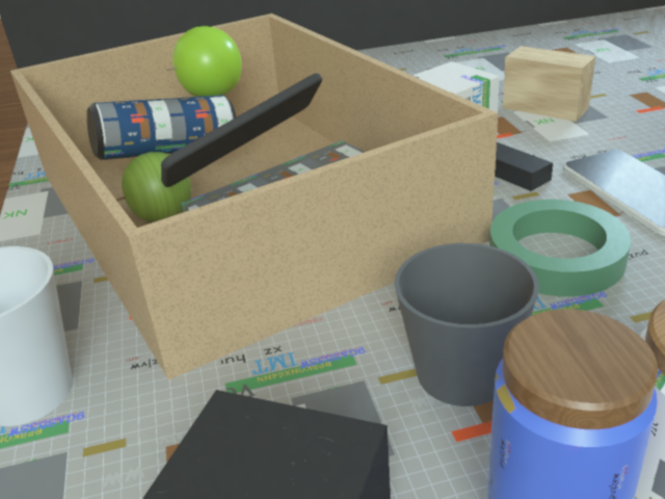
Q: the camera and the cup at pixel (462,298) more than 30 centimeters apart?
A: Yes
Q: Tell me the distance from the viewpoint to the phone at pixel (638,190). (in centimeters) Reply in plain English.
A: Close to 65.7 centimeters.
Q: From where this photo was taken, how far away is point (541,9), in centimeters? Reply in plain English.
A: Depth: 113.0 centimeters.
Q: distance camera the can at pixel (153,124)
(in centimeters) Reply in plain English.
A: Depth: 66.0 centimeters.
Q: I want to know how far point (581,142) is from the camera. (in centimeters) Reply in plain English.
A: Its depth is about 76.8 centimeters.
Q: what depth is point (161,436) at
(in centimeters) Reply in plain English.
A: 46.0 centimeters, roughly.
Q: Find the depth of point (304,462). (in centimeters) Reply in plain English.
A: Close to 33.0 centimeters.
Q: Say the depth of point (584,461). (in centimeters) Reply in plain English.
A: 28.7 centimeters or so.
